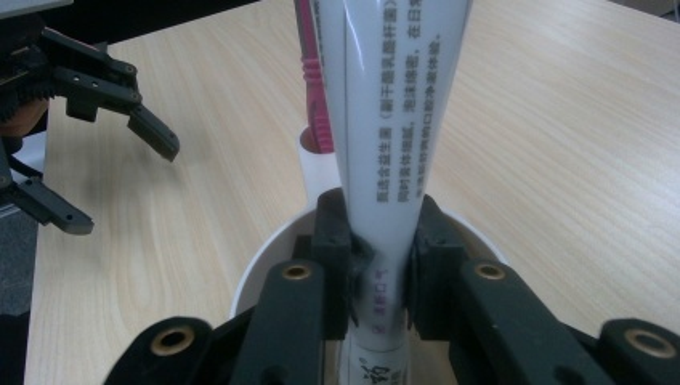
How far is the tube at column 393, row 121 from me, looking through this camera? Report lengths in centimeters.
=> 6.0
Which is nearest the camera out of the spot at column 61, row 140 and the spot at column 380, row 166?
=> spot at column 380, row 166
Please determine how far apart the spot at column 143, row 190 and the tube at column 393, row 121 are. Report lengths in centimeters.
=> 25.8
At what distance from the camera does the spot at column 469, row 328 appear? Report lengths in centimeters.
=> 6.6
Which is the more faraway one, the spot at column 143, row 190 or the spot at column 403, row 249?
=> spot at column 143, row 190
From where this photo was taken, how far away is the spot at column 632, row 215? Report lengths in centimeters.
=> 21.2
